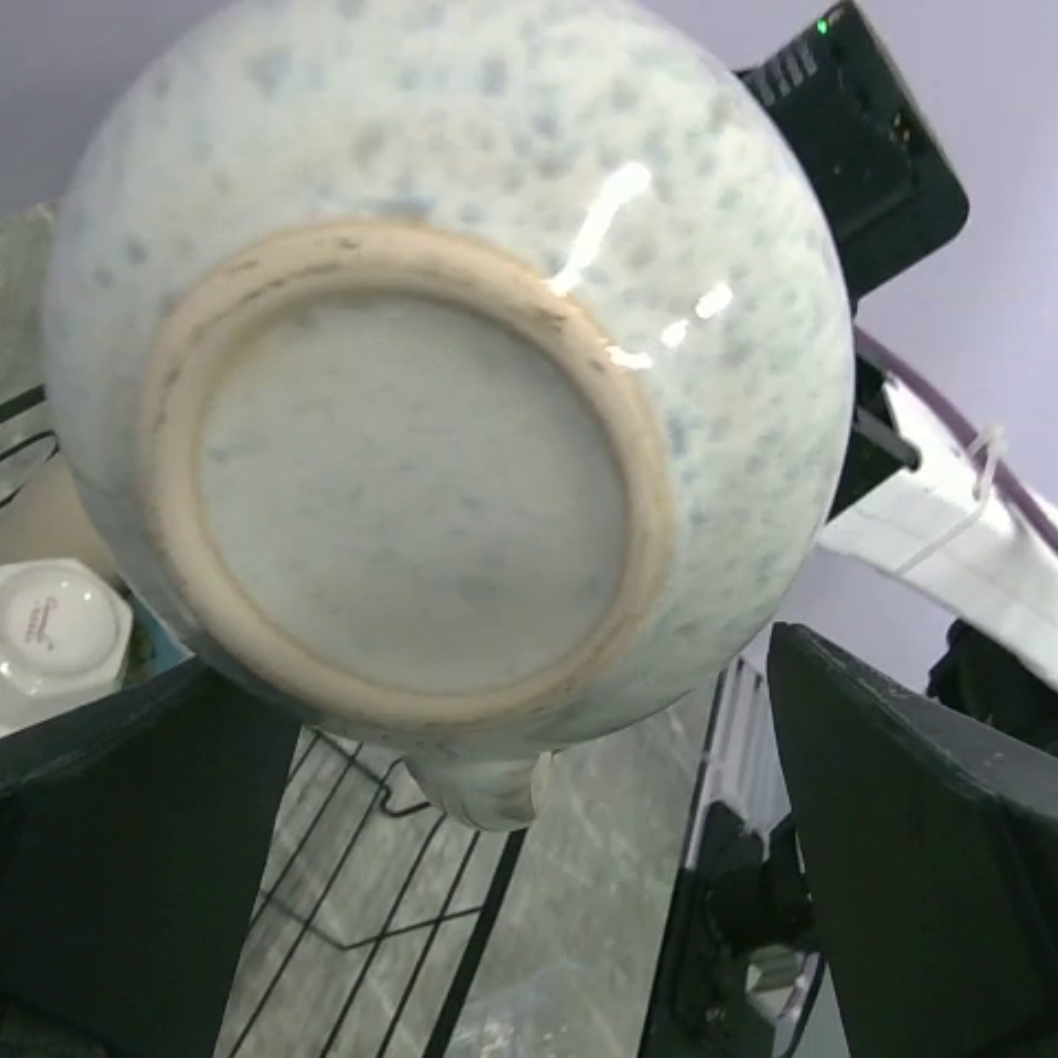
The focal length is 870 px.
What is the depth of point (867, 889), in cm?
9.9
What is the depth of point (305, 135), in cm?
7.5
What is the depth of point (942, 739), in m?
0.092
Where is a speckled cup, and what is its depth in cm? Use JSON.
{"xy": [450, 358], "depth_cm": 7.6}
